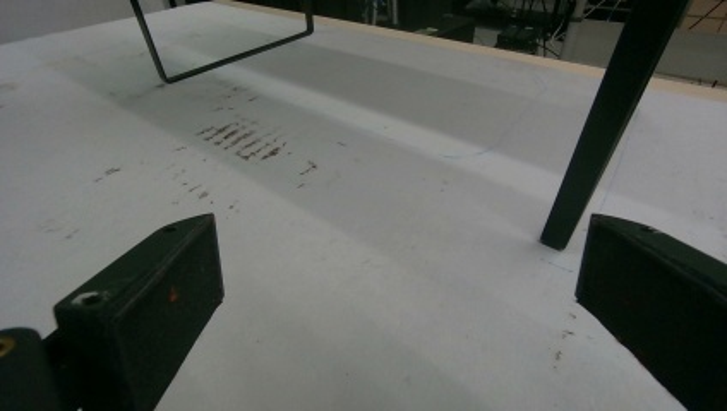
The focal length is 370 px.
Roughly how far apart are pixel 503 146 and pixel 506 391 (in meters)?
0.167

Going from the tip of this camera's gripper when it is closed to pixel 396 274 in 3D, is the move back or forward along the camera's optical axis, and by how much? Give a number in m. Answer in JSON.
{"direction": "forward", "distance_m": 0.058}

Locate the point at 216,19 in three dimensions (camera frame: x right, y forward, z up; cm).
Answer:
(-21.4, 54.3, 27.2)

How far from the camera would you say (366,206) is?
0.207 metres

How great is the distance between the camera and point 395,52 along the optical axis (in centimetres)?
40.2

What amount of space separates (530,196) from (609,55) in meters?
1.534

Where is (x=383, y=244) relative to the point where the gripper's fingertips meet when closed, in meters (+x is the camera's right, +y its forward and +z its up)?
(0.001, 0.073, -0.013)

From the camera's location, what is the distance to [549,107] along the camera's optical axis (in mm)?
293

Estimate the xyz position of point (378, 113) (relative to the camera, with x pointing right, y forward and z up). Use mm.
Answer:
(12, 292, 71)

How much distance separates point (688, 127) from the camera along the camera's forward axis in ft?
0.855

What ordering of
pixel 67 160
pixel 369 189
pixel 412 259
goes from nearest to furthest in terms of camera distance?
pixel 412 259 < pixel 369 189 < pixel 67 160

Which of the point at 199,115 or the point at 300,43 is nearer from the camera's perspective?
the point at 199,115

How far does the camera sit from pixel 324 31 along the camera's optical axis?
0.472m

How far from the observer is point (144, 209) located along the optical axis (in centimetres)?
21.1

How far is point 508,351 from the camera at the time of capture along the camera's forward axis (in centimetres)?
14.0

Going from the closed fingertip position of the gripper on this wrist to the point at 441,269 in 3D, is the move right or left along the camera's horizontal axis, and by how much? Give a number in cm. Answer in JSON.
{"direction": "right", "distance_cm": 2.7}

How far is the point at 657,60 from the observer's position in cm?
12.5

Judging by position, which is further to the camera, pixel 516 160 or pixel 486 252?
pixel 516 160

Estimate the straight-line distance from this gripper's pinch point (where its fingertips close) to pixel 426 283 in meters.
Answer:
0.063

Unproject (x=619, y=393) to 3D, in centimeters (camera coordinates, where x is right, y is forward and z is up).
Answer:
(8.8, 12.7, -6.5)

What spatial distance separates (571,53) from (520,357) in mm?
1633

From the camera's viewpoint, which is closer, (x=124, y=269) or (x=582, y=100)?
(x=124, y=269)

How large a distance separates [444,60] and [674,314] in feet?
1.147

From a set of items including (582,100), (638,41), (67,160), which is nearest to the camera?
(638,41)

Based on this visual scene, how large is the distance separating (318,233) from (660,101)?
0.293 m

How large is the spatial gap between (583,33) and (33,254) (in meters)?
1.685

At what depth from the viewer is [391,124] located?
278mm
